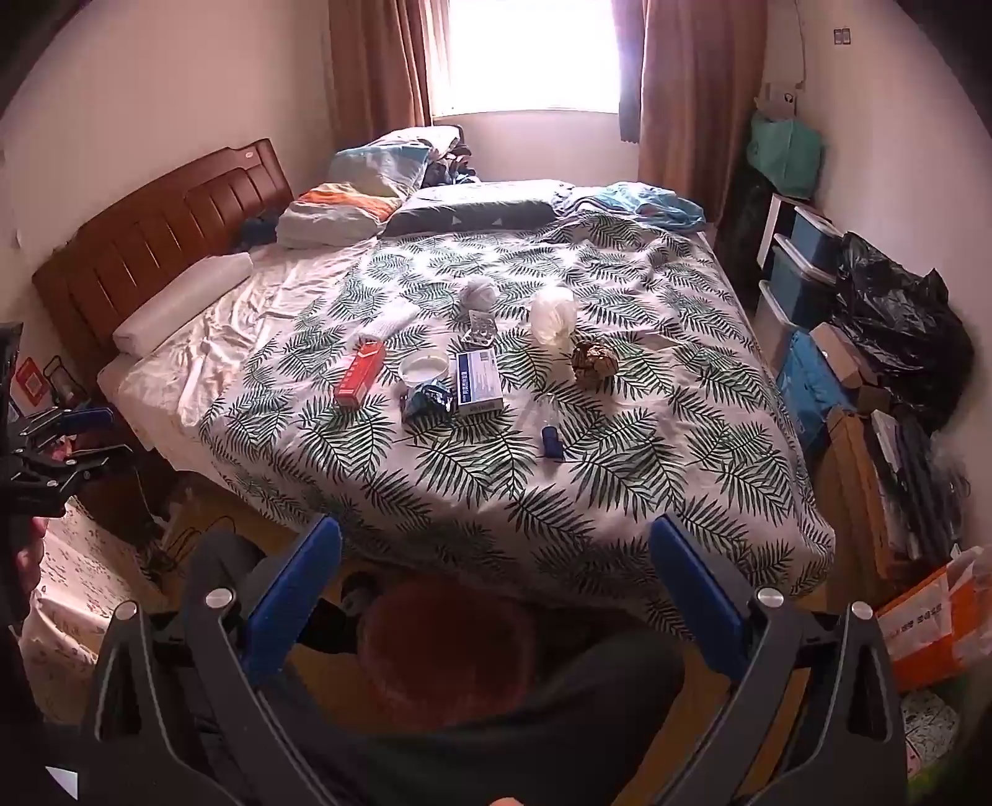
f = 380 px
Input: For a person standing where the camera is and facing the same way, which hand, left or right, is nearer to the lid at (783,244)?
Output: right
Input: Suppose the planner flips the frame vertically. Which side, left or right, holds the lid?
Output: right
